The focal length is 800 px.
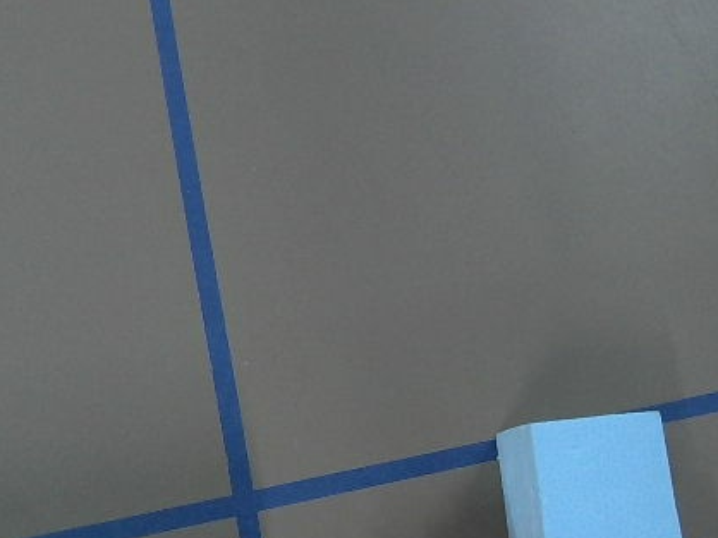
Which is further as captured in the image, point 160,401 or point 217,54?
point 217,54

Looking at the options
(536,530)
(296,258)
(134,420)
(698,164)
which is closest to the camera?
(536,530)

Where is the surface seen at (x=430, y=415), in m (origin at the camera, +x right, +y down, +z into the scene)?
(0.035, 0.072, 0.390)

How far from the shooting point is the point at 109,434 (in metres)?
0.38

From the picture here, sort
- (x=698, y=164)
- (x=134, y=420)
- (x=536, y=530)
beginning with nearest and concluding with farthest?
(x=536, y=530), (x=134, y=420), (x=698, y=164)

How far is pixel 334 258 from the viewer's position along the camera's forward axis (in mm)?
406

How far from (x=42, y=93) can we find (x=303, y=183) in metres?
0.14

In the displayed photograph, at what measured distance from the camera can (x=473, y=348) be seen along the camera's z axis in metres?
0.40

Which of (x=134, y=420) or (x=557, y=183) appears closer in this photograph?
(x=134, y=420)

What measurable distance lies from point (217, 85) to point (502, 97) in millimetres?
151

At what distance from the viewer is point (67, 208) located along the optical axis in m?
0.40

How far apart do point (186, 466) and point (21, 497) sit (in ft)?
0.24

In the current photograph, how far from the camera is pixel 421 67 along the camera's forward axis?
1.429 feet

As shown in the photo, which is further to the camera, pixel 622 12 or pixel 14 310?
pixel 622 12

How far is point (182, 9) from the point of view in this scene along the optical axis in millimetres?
435

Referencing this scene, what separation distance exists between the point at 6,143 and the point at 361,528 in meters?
0.26

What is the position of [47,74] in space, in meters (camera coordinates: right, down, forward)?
(-0.157, -0.098, 0.421)

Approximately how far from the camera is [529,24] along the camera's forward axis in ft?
1.46

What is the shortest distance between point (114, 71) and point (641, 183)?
0.28 m

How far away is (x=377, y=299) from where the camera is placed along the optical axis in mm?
403

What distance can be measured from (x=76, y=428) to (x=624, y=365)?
271 mm

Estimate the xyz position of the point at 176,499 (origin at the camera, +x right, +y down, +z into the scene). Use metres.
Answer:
(-0.085, 0.108, 0.373)

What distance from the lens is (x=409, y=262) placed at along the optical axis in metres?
0.41
